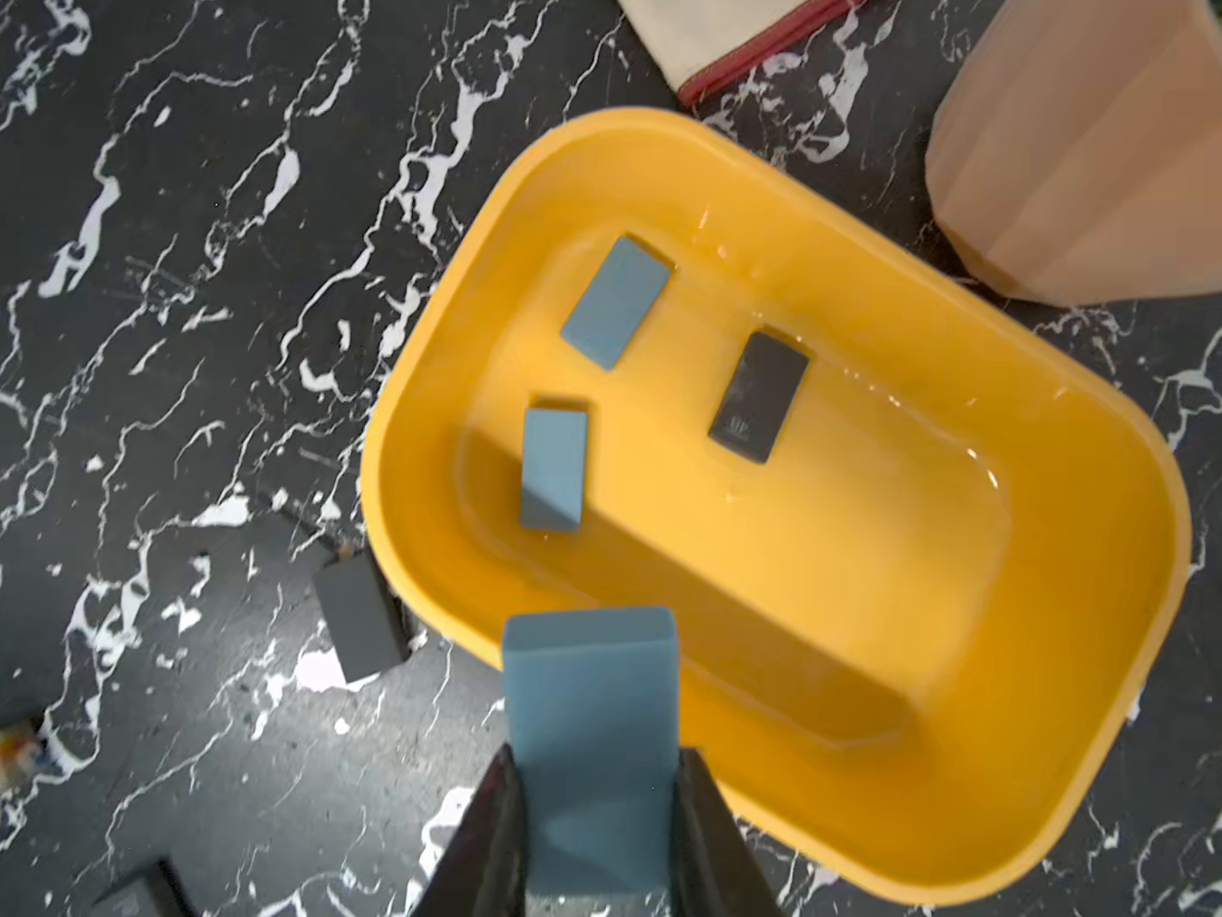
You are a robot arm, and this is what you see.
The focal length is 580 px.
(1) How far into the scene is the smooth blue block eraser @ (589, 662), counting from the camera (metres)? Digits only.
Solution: 0.080
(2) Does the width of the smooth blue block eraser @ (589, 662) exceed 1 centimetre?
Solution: Yes
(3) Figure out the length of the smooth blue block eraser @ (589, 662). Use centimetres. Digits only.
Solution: 4.0
